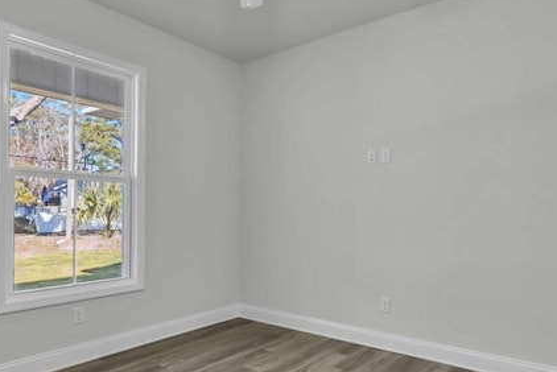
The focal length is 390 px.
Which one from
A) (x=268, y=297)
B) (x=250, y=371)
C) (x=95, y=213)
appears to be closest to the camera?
(x=250, y=371)

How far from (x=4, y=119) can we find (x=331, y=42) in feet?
8.54

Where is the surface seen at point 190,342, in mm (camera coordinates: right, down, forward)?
(-760, 1398, 3546)

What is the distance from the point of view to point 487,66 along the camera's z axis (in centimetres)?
276

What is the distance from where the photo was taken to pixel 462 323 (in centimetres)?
275

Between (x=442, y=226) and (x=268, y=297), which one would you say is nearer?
(x=442, y=226)

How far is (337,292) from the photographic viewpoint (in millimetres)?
3544

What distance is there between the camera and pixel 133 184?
3633 mm

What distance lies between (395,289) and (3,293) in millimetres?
2811

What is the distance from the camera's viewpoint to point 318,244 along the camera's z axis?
3.72m

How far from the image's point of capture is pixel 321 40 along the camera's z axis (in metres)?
3.81

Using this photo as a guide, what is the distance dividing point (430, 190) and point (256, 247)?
2.02 m

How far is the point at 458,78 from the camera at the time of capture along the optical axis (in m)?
2.90

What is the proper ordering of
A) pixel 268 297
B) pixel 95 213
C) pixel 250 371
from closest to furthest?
pixel 250 371 → pixel 95 213 → pixel 268 297

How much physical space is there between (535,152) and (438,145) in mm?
686

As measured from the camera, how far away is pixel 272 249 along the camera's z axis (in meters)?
4.11

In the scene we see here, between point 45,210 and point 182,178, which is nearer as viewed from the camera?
point 45,210

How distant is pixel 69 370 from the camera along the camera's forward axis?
303 centimetres

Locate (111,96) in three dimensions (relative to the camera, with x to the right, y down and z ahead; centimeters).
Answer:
(-137, -74, 360)

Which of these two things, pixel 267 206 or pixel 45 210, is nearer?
pixel 45 210

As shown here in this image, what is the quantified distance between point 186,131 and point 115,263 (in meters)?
1.37

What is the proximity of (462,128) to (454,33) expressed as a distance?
2.43ft

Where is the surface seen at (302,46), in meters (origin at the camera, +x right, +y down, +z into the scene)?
(0.27, -1.36, 3.96)
